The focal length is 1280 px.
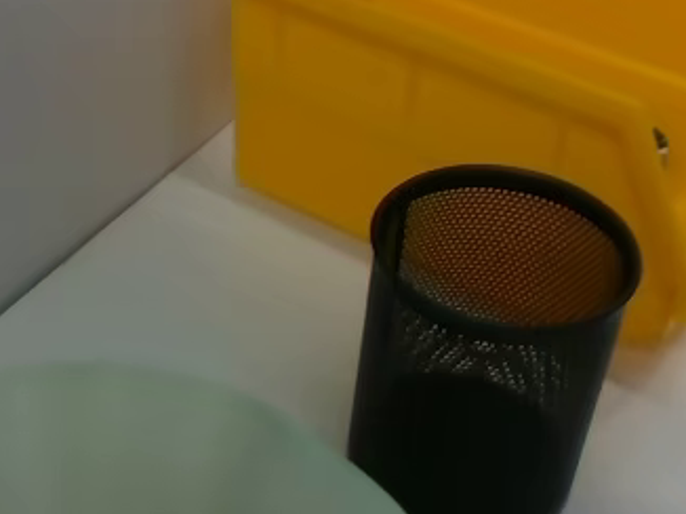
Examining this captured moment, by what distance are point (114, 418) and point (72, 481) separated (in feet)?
0.083

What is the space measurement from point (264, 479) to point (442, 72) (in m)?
0.174

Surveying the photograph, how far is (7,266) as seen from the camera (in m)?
0.510

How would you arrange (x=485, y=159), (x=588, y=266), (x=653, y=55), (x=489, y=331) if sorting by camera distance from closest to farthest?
1. (x=489, y=331)
2. (x=588, y=266)
3. (x=485, y=159)
4. (x=653, y=55)

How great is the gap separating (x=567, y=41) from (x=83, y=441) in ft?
1.005

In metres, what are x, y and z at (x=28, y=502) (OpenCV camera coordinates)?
(-0.103, 0.081, 0.413)

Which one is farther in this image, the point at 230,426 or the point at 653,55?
the point at 653,55

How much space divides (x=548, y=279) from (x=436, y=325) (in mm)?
79

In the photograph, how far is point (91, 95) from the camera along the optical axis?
20.45 inches

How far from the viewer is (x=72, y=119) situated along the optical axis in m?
0.513

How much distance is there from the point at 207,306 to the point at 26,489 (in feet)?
0.459

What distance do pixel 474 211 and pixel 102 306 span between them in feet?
0.551

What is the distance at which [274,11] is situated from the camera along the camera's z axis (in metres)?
0.520

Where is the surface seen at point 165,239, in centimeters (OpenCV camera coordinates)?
(-7.9, -0.8, 56.4)

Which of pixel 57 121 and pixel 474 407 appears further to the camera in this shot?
pixel 57 121

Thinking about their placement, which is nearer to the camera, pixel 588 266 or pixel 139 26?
pixel 588 266

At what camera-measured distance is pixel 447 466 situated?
42.4cm

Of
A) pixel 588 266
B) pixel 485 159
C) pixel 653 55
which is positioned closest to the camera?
pixel 588 266

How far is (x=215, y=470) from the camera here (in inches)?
16.29

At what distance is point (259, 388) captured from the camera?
1.630 ft

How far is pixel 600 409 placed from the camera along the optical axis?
50.6 cm

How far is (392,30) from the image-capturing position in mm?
488

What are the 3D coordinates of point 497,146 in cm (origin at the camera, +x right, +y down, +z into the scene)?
(5.8, -4.2, 49.3)
